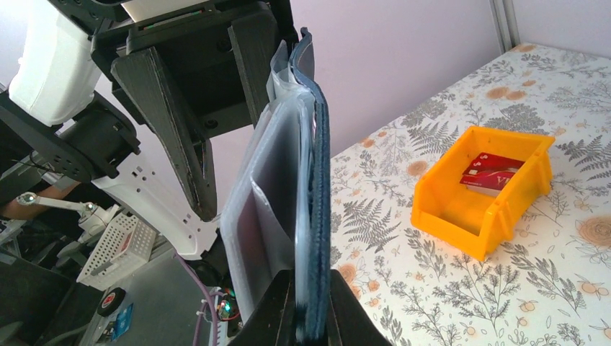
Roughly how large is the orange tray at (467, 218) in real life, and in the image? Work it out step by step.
Actual size ≈ 18.3 cm
Edge pixels: (442, 239), (525, 134)
Size in pixels = sqrt((525 - 442)^2 + (239 - 134)^2) = 134 px
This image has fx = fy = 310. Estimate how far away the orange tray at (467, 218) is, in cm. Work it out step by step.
Depth = focal length * actual size / size in pixels = 310 * 18.3 / 134 = 42.3 cm
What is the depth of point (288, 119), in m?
0.089
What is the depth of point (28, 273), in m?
1.843
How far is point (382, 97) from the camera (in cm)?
78.0
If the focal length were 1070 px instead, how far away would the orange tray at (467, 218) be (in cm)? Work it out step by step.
Depth = focal length * actual size / size in pixels = 1070 * 18.3 / 134 = 146.1 cm
